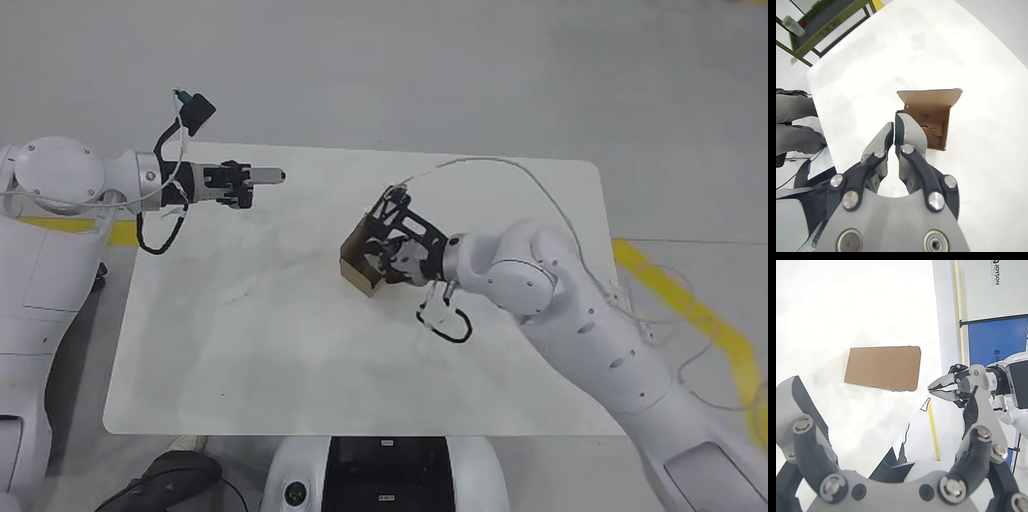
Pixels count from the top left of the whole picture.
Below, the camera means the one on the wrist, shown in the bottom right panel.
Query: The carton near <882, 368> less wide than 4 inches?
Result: yes
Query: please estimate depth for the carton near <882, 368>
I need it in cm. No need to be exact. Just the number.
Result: 30
